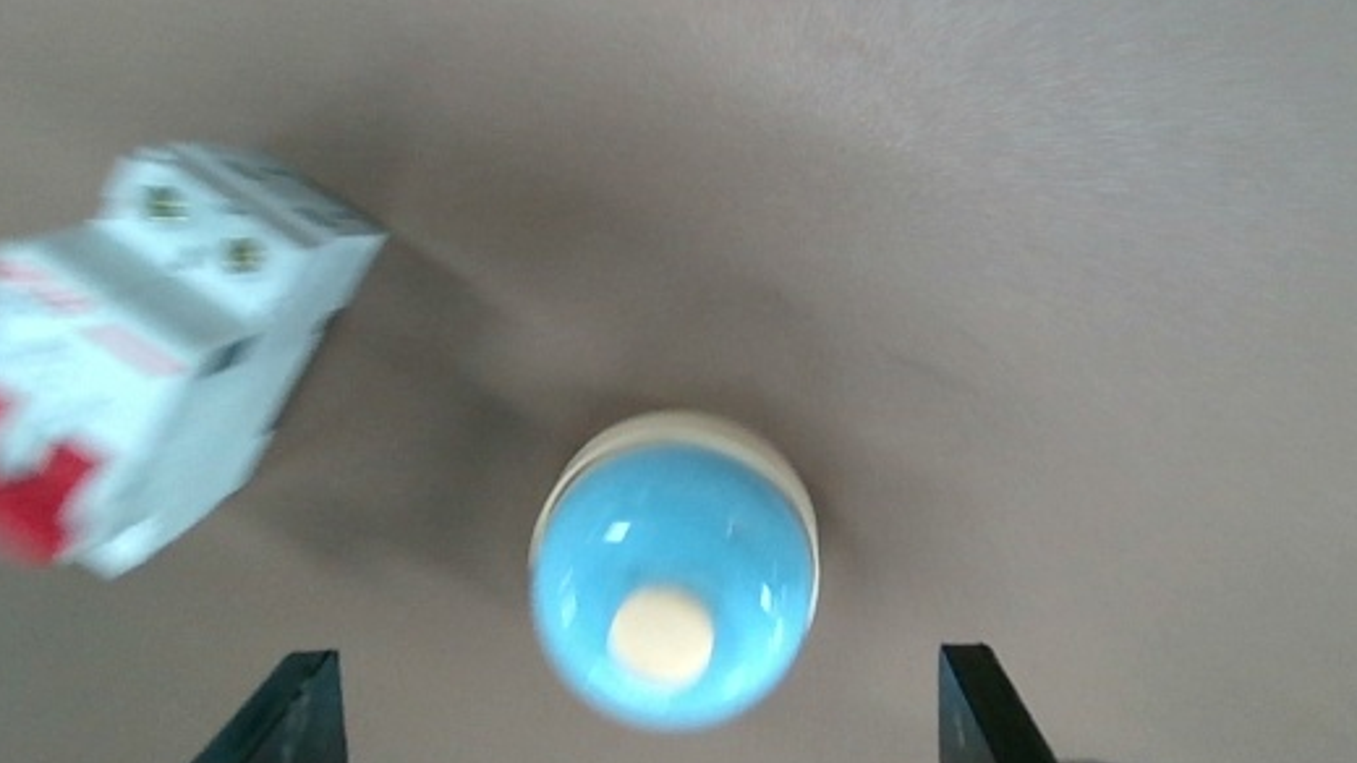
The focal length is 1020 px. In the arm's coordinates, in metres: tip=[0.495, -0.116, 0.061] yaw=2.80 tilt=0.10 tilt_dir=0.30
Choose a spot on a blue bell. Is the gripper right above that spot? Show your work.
Blue bell: at (670, 570)
Going straight down, the gripper lands at: (659, 584)
Offset right in the image ≈ 0.002 m
Offset up in the image ≈ 0.002 m
Image right, in the arm's axes = (cos(yaw), sin(yaw)) = (cos(2.80), sin(2.80)) = (-0.942, 0.335)
Image up, in the arm's axes = (-sin(yaw), cos(yaw)) = (-0.335, -0.942)
Move = offset right × image right + offset up × image up = 0.002 × (-0.942, 0.335) + 0.002 × (-0.335, -0.942) = (-0.003, -0.001) m
New position = tip + move = (0.495, -0.116) + (-0.003, -0.001) = (0.492, -0.117) m
Length of the move = √((-0.003)² + (-0.001)²) = 0.003 m
Lined up (within 0.02 m)? 0.003 < 0.02, so yes
